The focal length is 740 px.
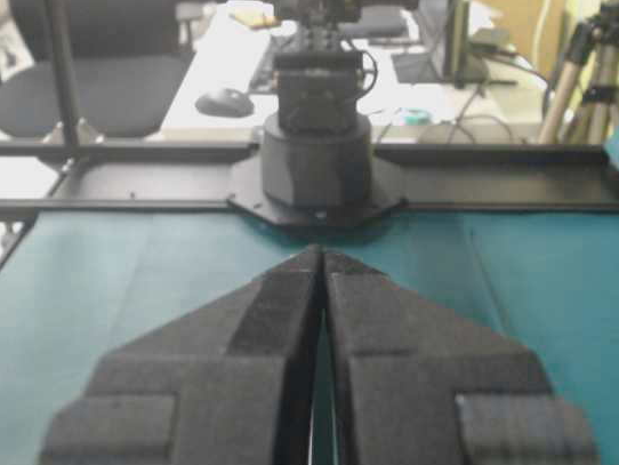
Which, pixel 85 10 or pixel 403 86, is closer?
pixel 403 86

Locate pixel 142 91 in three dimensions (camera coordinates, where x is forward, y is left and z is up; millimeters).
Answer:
(1606, 361, 303)

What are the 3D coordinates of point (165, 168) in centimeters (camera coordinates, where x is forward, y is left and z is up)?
(78.1, 15.2, 6.7)

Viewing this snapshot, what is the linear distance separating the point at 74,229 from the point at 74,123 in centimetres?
17.5

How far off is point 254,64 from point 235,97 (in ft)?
0.752

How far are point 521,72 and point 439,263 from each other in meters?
0.830

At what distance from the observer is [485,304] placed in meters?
0.540

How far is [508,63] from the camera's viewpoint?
1.302m

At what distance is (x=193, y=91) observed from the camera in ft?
3.904

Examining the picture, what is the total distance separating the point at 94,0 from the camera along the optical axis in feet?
5.757

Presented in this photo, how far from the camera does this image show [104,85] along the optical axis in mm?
1652

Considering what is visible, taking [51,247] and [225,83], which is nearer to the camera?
[51,247]

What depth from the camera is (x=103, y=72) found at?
1728mm

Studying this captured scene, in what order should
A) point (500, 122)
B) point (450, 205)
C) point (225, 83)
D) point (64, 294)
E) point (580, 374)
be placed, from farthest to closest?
point (225, 83)
point (500, 122)
point (450, 205)
point (64, 294)
point (580, 374)

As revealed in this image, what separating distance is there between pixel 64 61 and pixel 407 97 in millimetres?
592

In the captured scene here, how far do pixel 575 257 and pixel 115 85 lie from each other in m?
1.282

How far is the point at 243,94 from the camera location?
114.0 cm

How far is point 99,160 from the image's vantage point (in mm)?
796

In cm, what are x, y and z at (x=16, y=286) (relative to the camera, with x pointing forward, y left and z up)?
(57.3, 22.5, -4.1)

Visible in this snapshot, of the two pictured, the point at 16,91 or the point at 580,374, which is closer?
the point at 580,374

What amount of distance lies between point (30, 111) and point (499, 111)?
3.231 feet

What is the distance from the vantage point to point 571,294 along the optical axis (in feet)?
1.814

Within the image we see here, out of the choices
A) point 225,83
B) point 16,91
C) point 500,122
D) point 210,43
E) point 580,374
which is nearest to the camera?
point 580,374
